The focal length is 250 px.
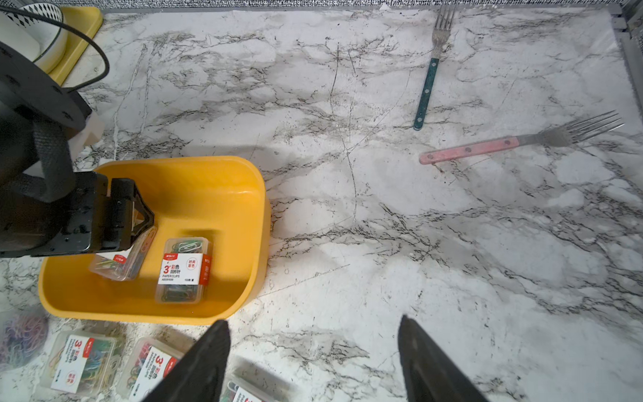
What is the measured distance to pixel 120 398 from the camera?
0.273 meters

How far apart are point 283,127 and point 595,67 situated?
1.468ft

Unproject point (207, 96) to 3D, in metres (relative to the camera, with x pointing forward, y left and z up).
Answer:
(0.412, 0.194, 0.167)

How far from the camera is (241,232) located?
0.319 metres

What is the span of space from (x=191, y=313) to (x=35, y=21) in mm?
710

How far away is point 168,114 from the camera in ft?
1.338

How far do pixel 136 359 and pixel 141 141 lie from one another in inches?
11.65

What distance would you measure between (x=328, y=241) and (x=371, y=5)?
42.5 cm

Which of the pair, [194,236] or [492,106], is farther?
[492,106]

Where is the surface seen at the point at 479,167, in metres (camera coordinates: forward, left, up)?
(0.320, -0.201, 0.040)

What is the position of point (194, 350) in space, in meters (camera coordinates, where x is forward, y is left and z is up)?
(0.076, 0.039, -0.043)

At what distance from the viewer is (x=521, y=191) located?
1.000 feet

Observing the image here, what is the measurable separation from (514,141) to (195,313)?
429 mm

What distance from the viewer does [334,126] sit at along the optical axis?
0.364 metres

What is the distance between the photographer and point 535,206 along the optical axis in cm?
29.8

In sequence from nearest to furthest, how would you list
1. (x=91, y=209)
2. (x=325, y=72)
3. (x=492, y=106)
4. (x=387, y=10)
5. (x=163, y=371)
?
(x=91, y=209) < (x=163, y=371) < (x=492, y=106) < (x=325, y=72) < (x=387, y=10)

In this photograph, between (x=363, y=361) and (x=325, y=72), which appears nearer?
(x=363, y=361)

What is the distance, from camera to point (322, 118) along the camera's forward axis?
1.219ft

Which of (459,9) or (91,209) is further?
(459,9)

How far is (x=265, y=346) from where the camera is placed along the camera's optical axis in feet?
0.904

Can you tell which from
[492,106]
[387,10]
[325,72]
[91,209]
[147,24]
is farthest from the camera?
[147,24]

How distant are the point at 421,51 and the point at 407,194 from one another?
234mm

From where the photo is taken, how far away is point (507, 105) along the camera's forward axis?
0.347m
